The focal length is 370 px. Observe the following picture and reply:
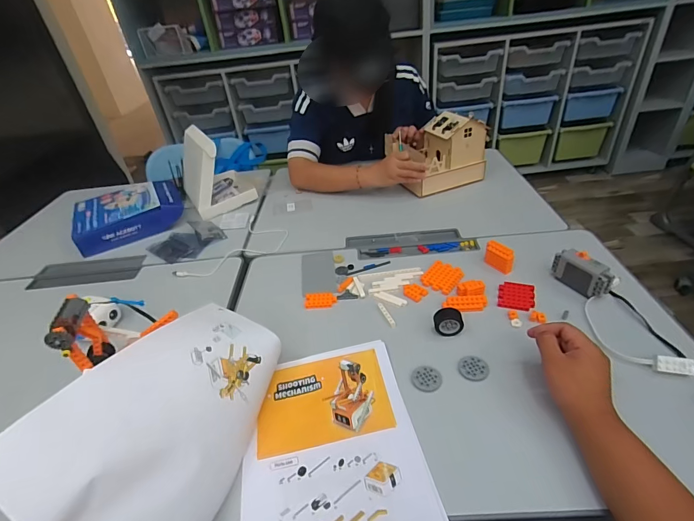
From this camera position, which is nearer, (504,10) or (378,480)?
(378,480)

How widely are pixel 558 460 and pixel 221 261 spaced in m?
0.668

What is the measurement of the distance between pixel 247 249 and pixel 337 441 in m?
0.486

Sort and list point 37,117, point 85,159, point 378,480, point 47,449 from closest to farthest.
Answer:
point 47,449
point 378,480
point 37,117
point 85,159

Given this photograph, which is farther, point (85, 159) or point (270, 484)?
point (85, 159)

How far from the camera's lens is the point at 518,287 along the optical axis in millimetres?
638

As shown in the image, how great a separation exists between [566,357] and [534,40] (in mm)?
1953

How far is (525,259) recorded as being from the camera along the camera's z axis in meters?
0.687

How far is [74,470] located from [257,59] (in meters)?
1.954

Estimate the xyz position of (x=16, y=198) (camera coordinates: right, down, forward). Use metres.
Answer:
(-1.566, -0.293, 1.771)

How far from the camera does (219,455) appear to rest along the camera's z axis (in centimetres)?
41.7

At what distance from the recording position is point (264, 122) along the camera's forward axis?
2038mm

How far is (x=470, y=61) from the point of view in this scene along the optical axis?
1.850 metres

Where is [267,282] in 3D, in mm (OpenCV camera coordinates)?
(-152, 43, 717)

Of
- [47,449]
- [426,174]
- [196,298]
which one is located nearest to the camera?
[47,449]

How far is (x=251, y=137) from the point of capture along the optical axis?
6.867 feet

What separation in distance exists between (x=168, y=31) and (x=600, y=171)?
99.28 inches

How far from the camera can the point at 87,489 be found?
1.108 feet

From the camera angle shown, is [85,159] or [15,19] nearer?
[15,19]

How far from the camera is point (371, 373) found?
53.5cm

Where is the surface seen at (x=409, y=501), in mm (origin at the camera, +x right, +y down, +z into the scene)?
(68, 261, 403)

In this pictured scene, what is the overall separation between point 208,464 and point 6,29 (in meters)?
2.003

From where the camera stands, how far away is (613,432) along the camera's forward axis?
0.393 m
